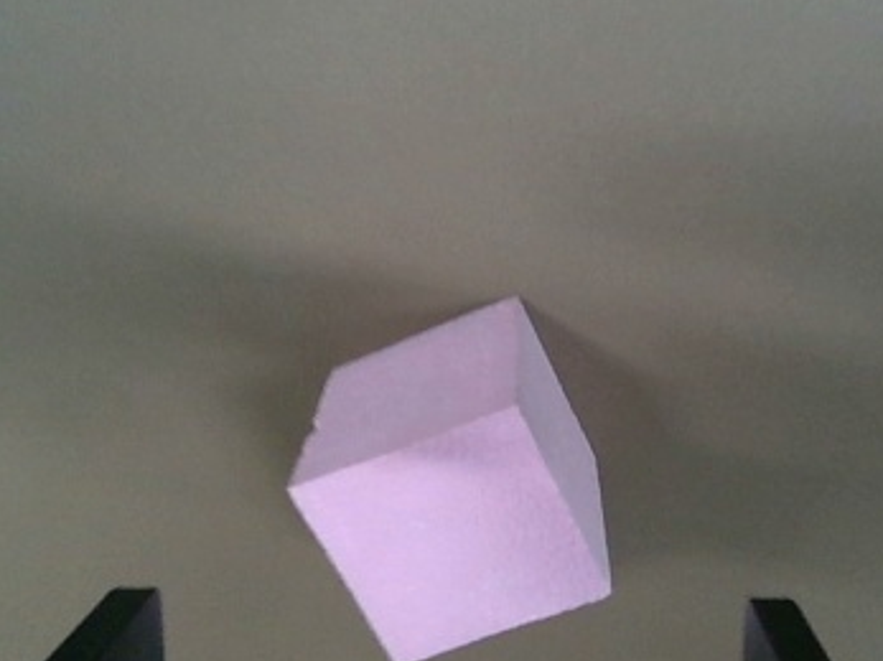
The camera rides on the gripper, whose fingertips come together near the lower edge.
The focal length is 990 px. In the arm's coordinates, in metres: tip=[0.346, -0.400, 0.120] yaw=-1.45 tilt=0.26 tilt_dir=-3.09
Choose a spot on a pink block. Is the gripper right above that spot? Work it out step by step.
Pink block: pixel (444, 486)
Where the gripper would land: (476, 445)
Error right in the image ≈ -0.008 m
Error up in the image ≈ -0.011 m
Image right, in the arm's axes = (cos(yaw), sin(yaw)) = (cos(-1.45), sin(-1.45)) = (0.121, -0.993)
Image up, in the arm's axes = (-sin(yaw), cos(yaw)) = (0.993, 0.121)
Move = error right · image right + error up · image up = -0.008 · (0.121, -0.993) + (-0.011) · (0.993, 0.121) = (-0.012, 0.007) m
Goal = tip + move = (0.346, -0.400) + (-0.012, 0.007) = (0.334, -0.393) m
Distance to move = √((-0.012)² + 0.007²) = 0.014 m
Lined up (within 0.02 m)? 0.014 < 0.02, so yes
